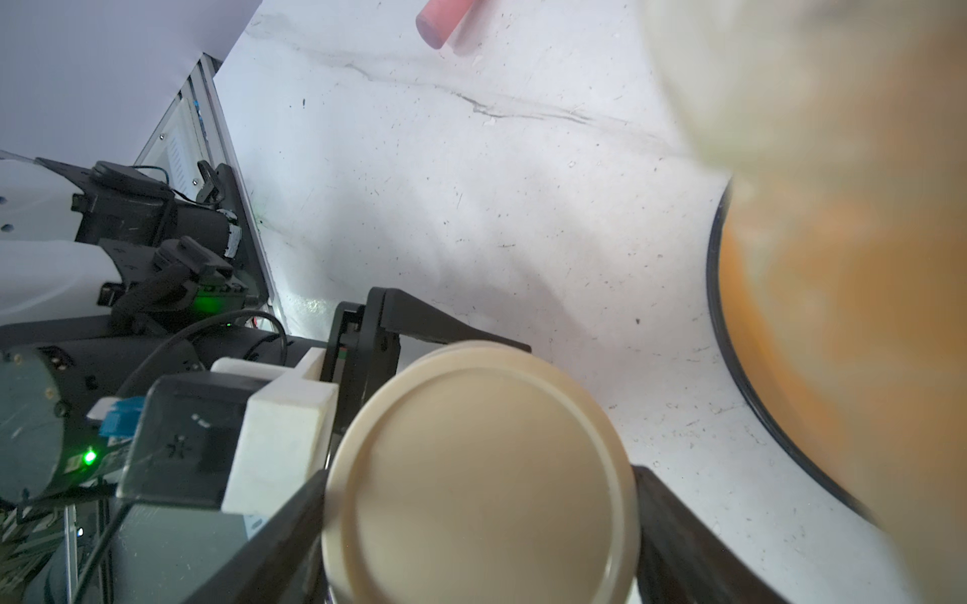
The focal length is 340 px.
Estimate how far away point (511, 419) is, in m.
0.086
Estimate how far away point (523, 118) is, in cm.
24.6
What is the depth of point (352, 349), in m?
0.167
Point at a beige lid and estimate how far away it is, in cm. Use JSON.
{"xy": [481, 504], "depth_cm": 8.4}
